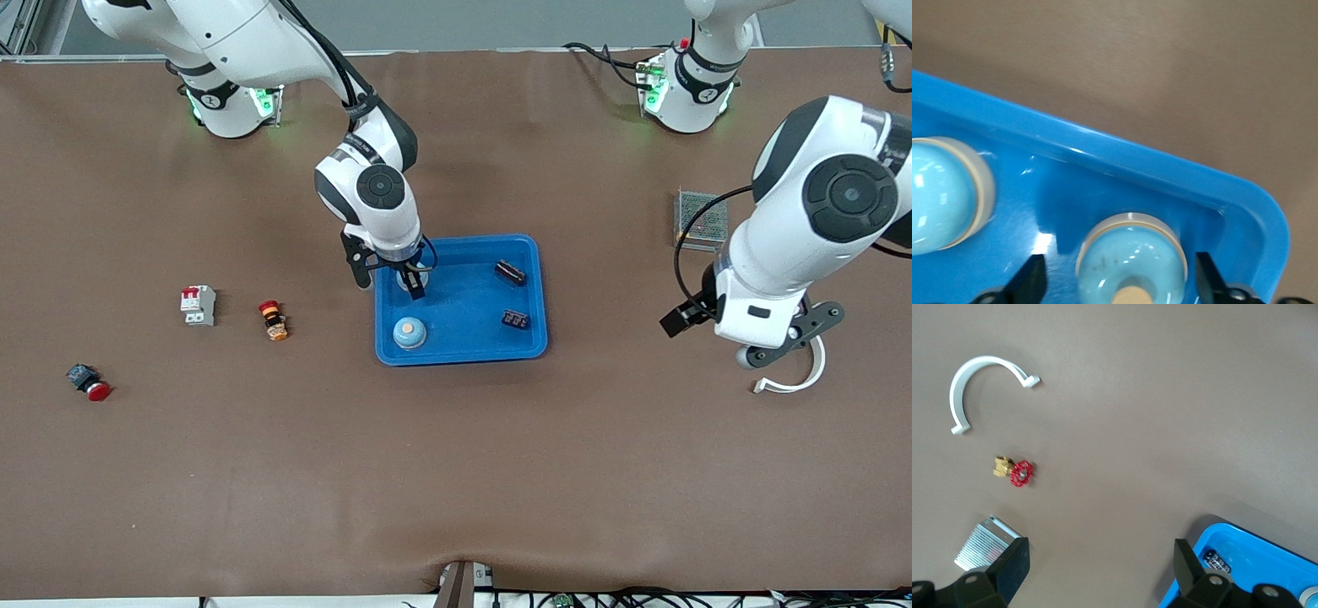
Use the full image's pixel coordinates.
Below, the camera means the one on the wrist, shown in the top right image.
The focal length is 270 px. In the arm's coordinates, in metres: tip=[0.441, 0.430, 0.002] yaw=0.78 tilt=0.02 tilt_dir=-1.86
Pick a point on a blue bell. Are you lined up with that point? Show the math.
Blue bell: pixel (1131, 268)
Going straight down, the gripper lands at: (1120, 259)
Error right in the image ≈ 0.008 m
Error up in the image ≈ 0.012 m, ignoring height (the point only appears below the landing spot because of the viewpoint)
Image right, in the arm's axes = (cos(yaw), sin(yaw)) = (cos(0.78), sin(0.78)) = (0.711, 0.703)
Image up, in the arm's axes = (-sin(yaw), cos(yaw)) = (-0.703, 0.711)
Move = error right × image right + error up × image up = 0.008 × (0.711, 0.703) + 0.012 × (-0.703, 0.711) = (-0.003, 0.014) m
Target = tip + move = (0.441, 0.430) + (-0.003, 0.014) = (0.438, 0.444) m
Distance to move = √((-0.003)² + 0.014²) = 0.014 m
Lined up (within 0.02 m)? 0.014 < 0.02, so yes
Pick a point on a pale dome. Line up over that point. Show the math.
Pale dome: pixel (943, 195)
Going straight down, the gripper lands at: (1120, 259)
Error right in the image ≈ -0.082 m
Error up in the image ≈ 0.048 m
Image right, in the arm's axes = (cos(yaw), sin(yaw)) = (cos(0.78), sin(0.78)) = (0.711, 0.703)
Image up, in the arm's axes = (-sin(yaw), cos(yaw)) = (-0.703, 0.711)
Move = error right × image right + error up × image up = -0.082 × (0.711, 0.703) + 0.048 × (-0.703, 0.711) = (-0.092, -0.024) m
Target = tip + move = (0.441, 0.430) + (-0.092, -0.024) = (0.349, 0.406) m
Distance to move = √((-0.092)² + (-0.024)²) = 0.095 m
Lined up already (within 0.02 m)? 0.095 ≥ 0.02, so no
